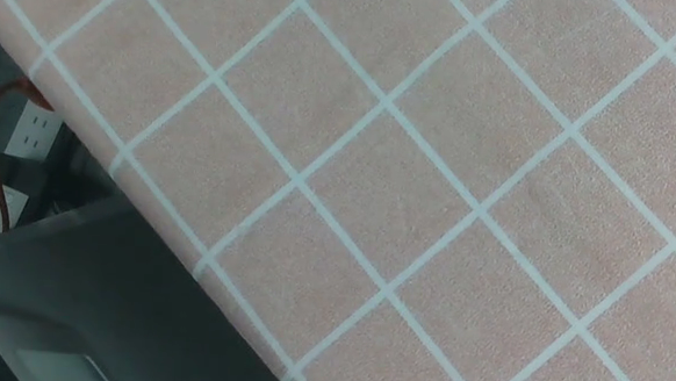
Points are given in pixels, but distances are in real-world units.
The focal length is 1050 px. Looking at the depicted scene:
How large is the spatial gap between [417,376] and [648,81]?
12.0cm

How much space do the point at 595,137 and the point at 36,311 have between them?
392 millimetres

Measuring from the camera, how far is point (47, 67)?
388 mm

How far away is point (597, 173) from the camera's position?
32.9 centimetres

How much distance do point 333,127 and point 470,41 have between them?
0.05 metres

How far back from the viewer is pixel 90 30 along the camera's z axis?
38.4 cm

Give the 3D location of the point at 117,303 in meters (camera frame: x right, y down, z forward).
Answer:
(-0.133, 0.069, 0.664)

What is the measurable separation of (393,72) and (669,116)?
3.61 inches

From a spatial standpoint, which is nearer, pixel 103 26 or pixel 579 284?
pixel 579 284

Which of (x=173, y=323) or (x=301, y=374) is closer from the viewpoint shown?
(x=301, y=374)

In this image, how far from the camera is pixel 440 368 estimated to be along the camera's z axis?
0.34 meters

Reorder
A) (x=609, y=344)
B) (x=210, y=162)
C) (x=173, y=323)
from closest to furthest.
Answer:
(x=609, y=344)
(x=210, y=162)
(x=173, y=323)

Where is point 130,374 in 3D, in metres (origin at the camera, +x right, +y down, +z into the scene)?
(-0.123, 0.110, 0.650)

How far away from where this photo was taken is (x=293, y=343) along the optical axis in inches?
13.79

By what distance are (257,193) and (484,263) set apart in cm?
8.1

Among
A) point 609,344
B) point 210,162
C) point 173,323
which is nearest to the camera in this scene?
point 609,344

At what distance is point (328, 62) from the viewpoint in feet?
1.18

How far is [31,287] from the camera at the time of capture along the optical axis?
0.63m

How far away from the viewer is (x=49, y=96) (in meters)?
0.39

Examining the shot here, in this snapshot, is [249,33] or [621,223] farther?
[249,33]

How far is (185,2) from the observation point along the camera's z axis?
37.6 cm

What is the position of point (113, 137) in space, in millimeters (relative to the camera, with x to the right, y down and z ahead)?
(-78, -19, 377)
